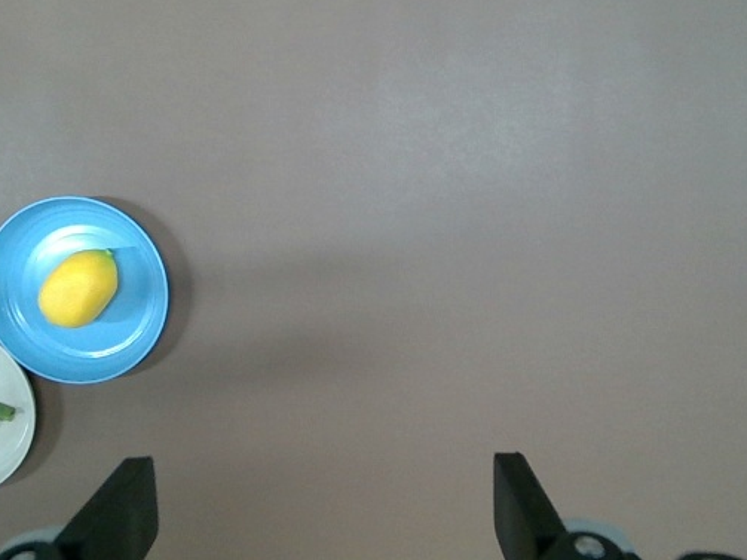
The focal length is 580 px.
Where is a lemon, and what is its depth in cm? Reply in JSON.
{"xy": [80, 287], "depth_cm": 54.2}
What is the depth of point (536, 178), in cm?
57.9
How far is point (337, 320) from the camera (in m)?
0.599
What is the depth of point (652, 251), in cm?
58.1
